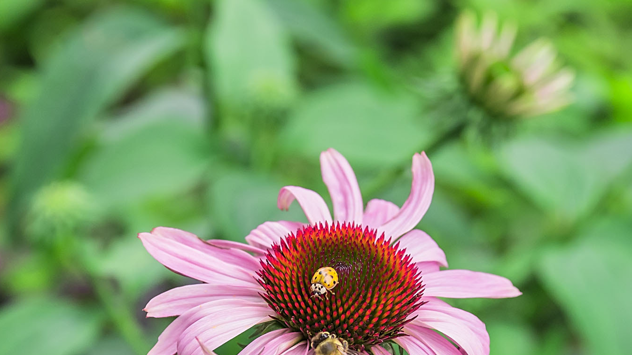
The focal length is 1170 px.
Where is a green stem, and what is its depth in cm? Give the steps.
Location: (399, 168)
Endpoints: (362, 195), (465, 123)
Apparent size = sqrt((465 - 362)^2 + (195 - 123)^2) = 126 px
True size ≈ 3.6 cm
Distance from the camera = focal length * true size / apparent size = 1170 * 3.6 / 126 = 33.4 cm
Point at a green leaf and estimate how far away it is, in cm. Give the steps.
Location: (83, 90)
Endpoints: (10, 223), (143, 13)
Apparent size = sqrt((143 - 10)^2 + (223 - 13)^2) = 249 px
True size ≈ 8.8 cm
Distance from the camera = focal length * true size / apparent size = 1170 * 8.8 / 249 = 41.3 cm
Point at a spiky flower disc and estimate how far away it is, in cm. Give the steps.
Location: (355, 290)
Endpoints: (261, 266), (419, 299)
Apparent size = sqrt((419 - 261)^2 + (299 - 266)^2) = 161 px
True size ≈ 3.0 cm
Distance from the camera = focal length * true size / apparent size = 1170 * 3.0 / 161 = 21.8 cm
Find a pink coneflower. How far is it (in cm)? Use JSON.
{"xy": [348, 310], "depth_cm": 21.6}
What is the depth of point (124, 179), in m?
0.397
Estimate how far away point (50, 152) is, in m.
0.399
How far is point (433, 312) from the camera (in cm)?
21.8
